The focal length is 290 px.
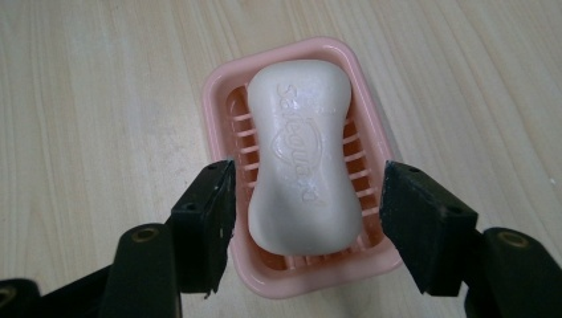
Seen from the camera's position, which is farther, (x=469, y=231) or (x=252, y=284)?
(x=252, y=284)

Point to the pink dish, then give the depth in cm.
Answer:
[219,85], 15.1 cm

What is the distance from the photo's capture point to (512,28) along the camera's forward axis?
0.175m

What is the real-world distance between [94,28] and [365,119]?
207 millimetres

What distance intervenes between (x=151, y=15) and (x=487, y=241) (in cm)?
23.5

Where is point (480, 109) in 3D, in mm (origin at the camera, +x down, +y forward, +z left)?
(-29, 167, -117)

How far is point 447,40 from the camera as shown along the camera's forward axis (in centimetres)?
17.8

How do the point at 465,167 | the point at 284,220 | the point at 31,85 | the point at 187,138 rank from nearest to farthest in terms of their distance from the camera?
the point at 284,220, the point at 465,167, the point at 187,138, the point at 31,85

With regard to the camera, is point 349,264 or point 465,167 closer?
point 349,264

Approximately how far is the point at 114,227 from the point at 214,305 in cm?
7.8

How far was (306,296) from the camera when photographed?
0.156m

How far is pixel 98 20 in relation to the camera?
0.696ft

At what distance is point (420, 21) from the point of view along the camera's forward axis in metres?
0.183

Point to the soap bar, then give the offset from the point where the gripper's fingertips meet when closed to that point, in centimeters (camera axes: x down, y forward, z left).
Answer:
(305, 164), offset (-0.4, 0.8, -0.2)

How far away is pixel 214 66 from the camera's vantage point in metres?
0.193

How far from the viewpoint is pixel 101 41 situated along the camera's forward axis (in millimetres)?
208

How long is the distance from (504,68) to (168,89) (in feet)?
0.688

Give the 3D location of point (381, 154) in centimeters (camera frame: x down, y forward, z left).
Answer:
(-0.2, 13.6, -4.8)

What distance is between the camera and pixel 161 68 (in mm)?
197
